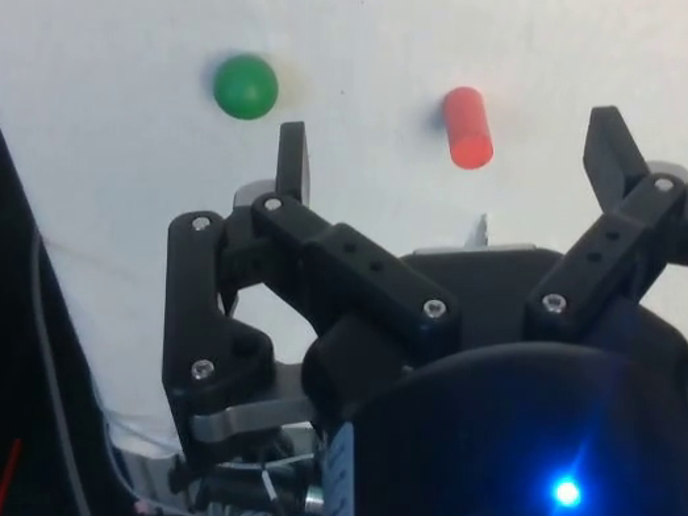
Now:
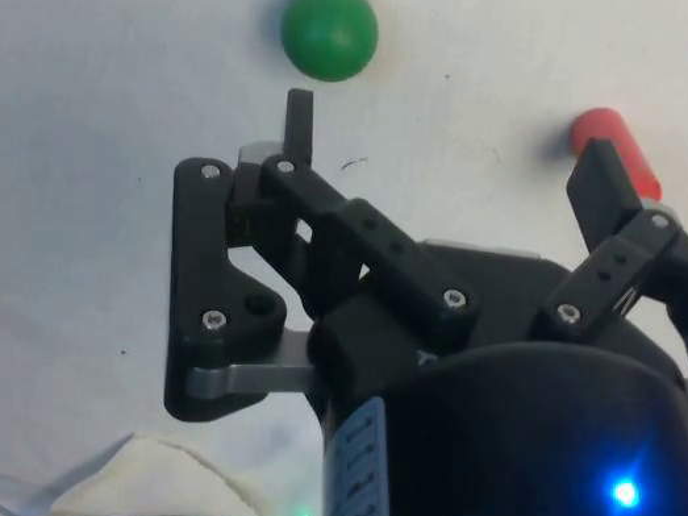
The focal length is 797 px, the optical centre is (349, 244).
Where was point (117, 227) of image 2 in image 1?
[166, 233]
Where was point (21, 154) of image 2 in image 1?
[92, 199]
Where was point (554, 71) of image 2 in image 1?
[414, 71]
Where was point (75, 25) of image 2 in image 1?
[98, 114]
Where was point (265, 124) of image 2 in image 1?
[235, 148]
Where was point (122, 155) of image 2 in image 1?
[153, 187]
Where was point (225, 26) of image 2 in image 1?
[188, 93]
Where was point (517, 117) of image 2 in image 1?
[402, 106]
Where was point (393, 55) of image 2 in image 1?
[301, 86]
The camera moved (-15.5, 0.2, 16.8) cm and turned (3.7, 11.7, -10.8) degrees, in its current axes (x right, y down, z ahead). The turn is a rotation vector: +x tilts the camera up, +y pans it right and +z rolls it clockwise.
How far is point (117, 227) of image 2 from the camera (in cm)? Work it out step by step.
Match in image 1: (166, 233)
Lens distortion: small
Corrected for the turn = (166, 233) rotated by (-3.7, -11.7, 10.8) degrees = (-15, 233)
Disparity in x = -15 - 117 = -132 px
Pixels from centre = -15 - 349 = -364 px
Depth = (focal length * move right - pixels from centre * move ahead) / disparity = (797 * (-15.5) - (-364) * 16.8) / (-132) = (-12353.5 - (-6115.2)) / (-132) = -6238.3 / (-132) = 47.3 cm
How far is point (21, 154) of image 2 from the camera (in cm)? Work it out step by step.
Match in image 1: (92, 199)
Lens distortion: small
Corrected for the turn = (92, 199) rotated by (-3.7, -11.7, 10.8) degrees = (-91, 181)
Disparity in x = -91 - 21 = -112 px
Pixels from centre = -91 - 349 = -440 px
Depth = (focal length * move right - pixels from centre * move ahead) / disparity = (797 * (-15.5) - (-440) * 16.8) / (-112) = (-12353.5 - (-7392)) / (-112) = -4961.5 / (-112) = 44.3 cm
